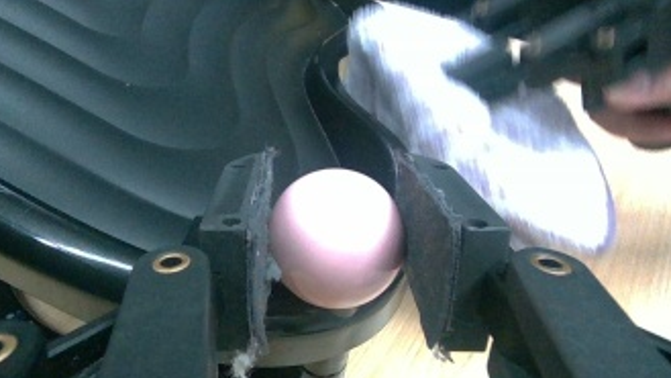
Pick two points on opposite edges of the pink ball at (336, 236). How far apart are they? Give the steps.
Real size ≈ 3.1 cm
Opposite edges: (336, 170), (336, 307)
Size in the image = 307 - 170 = 137 px
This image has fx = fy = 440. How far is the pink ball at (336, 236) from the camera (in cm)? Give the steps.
Distance = focal length × real size / size in the image = 440 × 3.1 / 137 = 10.0 cm
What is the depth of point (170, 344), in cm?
5.5
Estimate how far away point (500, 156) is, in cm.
17.0
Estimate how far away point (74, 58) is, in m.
0.169
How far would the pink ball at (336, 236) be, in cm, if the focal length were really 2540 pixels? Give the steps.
Distance = focal length × real size / size in the image = 2540 × 3.1 / 137 = 57.5 cm
